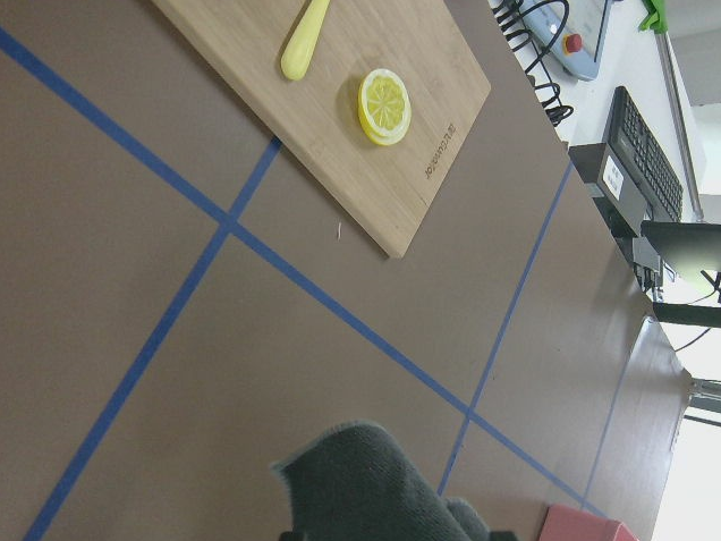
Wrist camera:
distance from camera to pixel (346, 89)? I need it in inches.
18.0 inches

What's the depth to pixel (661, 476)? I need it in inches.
44.7 inches

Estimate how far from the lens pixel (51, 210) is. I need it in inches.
12.9 inches

